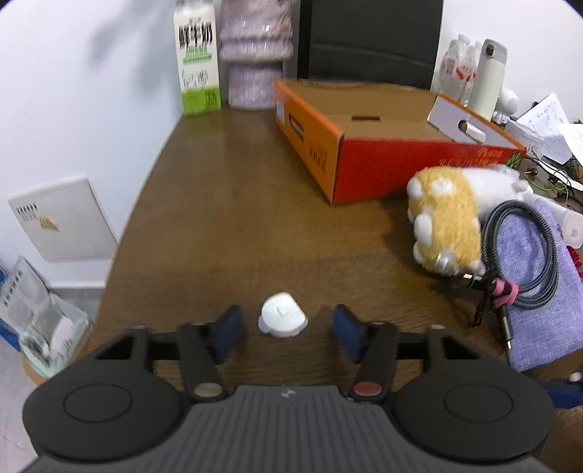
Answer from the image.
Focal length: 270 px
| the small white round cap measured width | 2.8 centimetres |
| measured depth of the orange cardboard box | 21.0 centimetres |
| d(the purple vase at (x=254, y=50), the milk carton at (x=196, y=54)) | 10.5 centimetres |
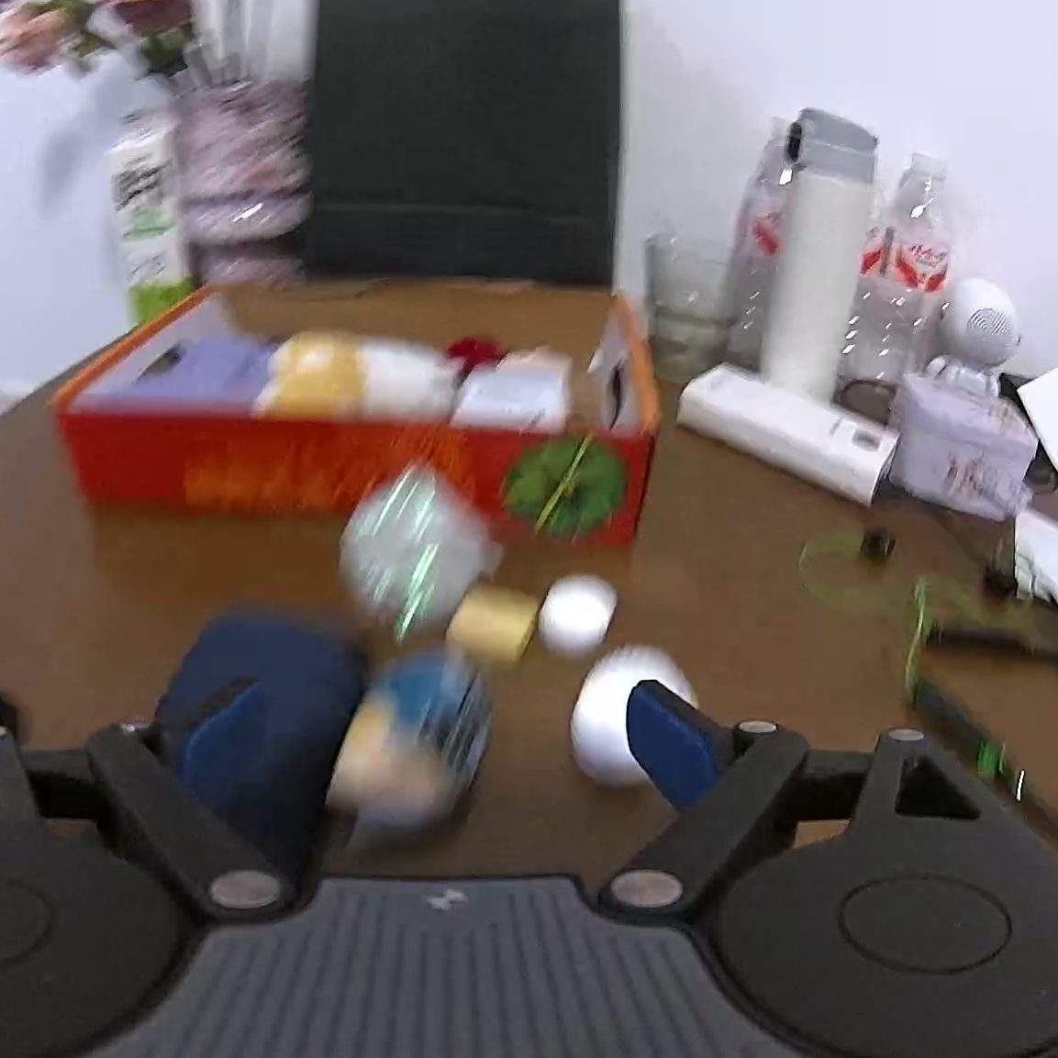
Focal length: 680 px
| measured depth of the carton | 58.0 centimetres |
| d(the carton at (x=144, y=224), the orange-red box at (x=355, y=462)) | 44.9 centimetres |
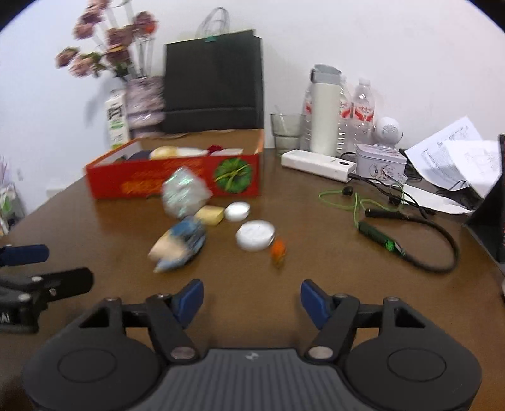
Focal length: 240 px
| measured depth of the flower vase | 52.2 centimetres |
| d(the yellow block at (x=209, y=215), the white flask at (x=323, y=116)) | 34.1 centimetres |
